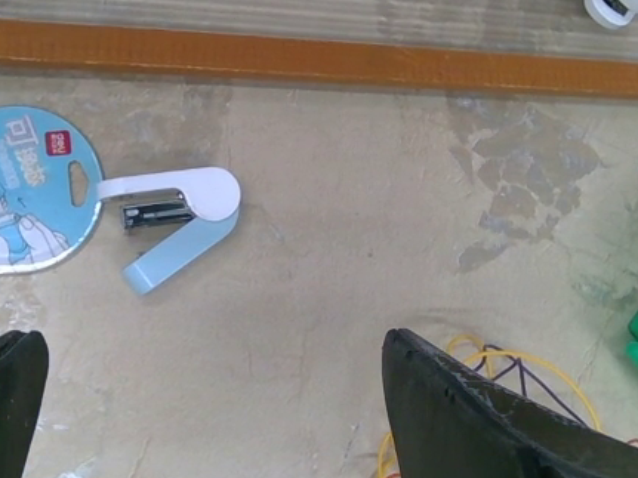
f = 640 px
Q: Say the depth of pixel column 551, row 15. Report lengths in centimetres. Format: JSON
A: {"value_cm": 39.8}
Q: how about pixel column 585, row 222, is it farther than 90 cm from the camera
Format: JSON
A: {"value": false}
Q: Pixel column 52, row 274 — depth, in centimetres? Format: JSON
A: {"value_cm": 29.3}
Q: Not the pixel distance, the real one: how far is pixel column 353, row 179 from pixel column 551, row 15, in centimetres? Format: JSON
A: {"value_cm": 16.6}
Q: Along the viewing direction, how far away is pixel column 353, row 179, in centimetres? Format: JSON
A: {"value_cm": 34.8}
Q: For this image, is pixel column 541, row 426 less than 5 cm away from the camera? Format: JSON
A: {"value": false}
